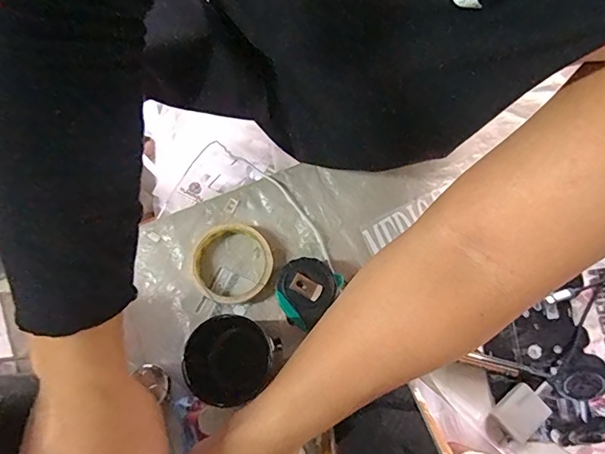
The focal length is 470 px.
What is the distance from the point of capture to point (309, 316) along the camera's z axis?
1.615 ft

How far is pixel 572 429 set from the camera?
1.630 ft

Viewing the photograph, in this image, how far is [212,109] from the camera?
1.762 feet

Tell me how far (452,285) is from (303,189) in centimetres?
30.7

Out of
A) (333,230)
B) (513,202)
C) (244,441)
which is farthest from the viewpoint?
(333,230)

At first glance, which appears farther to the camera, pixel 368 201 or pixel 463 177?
pixel 368 201

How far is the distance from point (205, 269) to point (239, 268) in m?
0.038

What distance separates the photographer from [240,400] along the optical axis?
478 mm

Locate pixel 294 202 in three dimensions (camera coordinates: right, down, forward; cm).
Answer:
(-0.9, -2.9, 55.9)

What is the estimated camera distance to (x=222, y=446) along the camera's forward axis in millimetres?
352

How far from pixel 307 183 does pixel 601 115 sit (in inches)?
14.87

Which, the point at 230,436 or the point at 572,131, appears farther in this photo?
the point at 230,436

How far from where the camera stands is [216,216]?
0.559 meters

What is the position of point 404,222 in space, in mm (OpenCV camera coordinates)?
(122, -5, 556)

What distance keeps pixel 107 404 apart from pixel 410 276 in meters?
0.204

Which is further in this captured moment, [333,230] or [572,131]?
[333,230]

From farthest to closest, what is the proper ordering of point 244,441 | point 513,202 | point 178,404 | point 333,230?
1. point 333,230
2. point 178,404
3. point 244,441
4. point 513,202

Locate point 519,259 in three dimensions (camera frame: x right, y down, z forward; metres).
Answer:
(0.121, 0.018, 0.256)

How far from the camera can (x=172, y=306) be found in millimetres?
536

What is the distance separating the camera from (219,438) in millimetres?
356

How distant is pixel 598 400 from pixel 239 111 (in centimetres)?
51.4

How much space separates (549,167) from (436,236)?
8.3cm

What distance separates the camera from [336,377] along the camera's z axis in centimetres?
32.0
